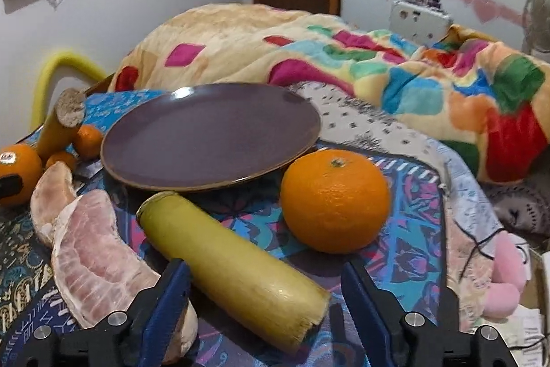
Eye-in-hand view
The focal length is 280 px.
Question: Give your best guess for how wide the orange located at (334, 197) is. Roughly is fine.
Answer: 2 inches

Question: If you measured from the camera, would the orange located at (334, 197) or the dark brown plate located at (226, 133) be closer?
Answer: The orange

